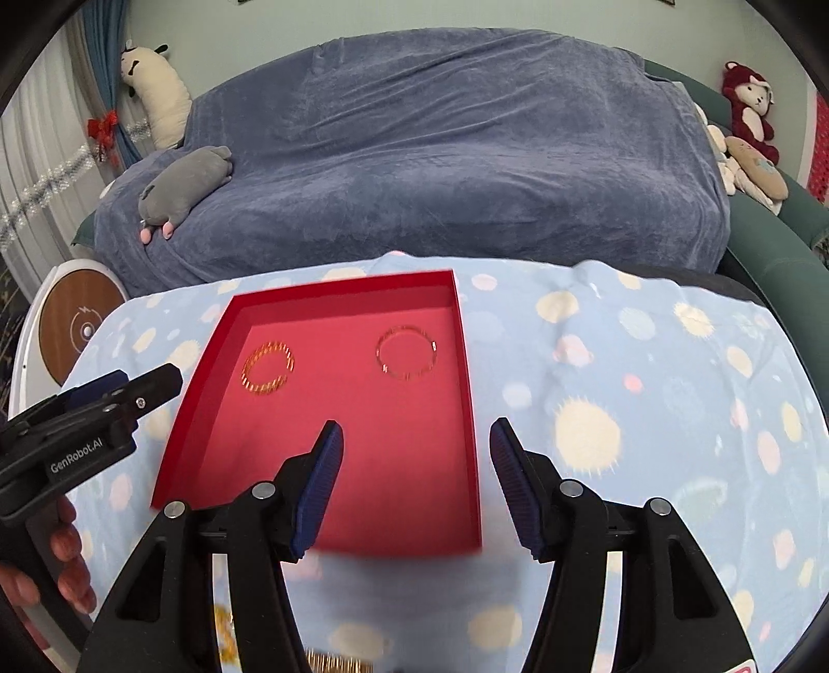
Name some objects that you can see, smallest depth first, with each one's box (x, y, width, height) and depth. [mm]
1. red tray: [152, 271, 329, 286]; 215 mm
2. gold bracelet: [241, 342, 54, 53]; 284 mm
3. gray plush toy: [138, 147, 95, 98]; 760 mm
4. gray blanket: [95, 29, 633, 267]; 807 mm

